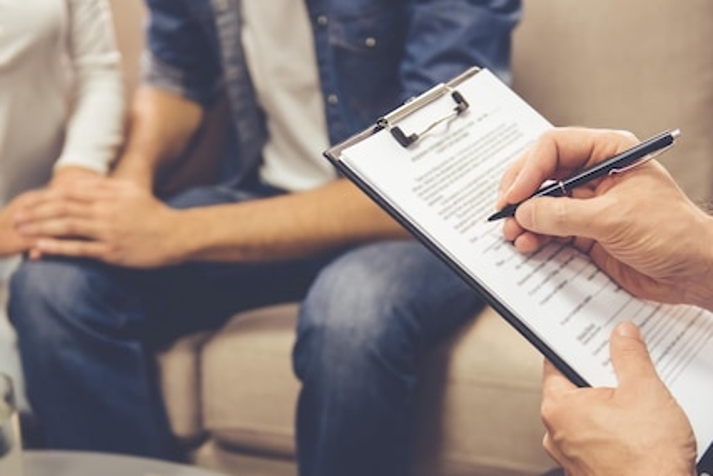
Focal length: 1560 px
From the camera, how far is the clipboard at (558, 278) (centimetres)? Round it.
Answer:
Depth: 98 cm.
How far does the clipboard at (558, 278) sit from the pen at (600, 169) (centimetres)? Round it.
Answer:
approx 7 cm
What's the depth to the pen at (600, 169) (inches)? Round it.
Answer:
The depth is 38 in.
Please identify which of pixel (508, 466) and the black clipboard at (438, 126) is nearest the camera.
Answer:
Going with the black clipboard at (438, 126).
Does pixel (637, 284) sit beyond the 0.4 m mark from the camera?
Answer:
Yep.
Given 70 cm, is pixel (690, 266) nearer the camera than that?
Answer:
Nope.
